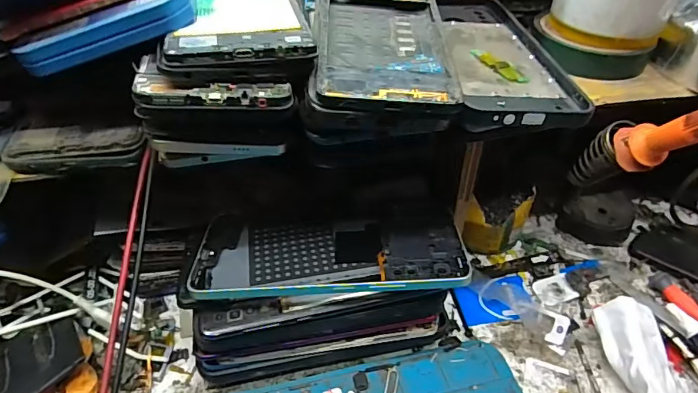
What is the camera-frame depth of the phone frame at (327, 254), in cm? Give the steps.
Opposite edges: (191, 263), (466, 253)
True size across the line of sight ≈ 17.7 cm
Size in pixels = √((466 - 191)² + (263 - 253)²) = 275 px
Focal length ≈ 460 px
Depth = focal length · true size / size in pixels = 460 · 17.7 / 275 = 29.6 cm
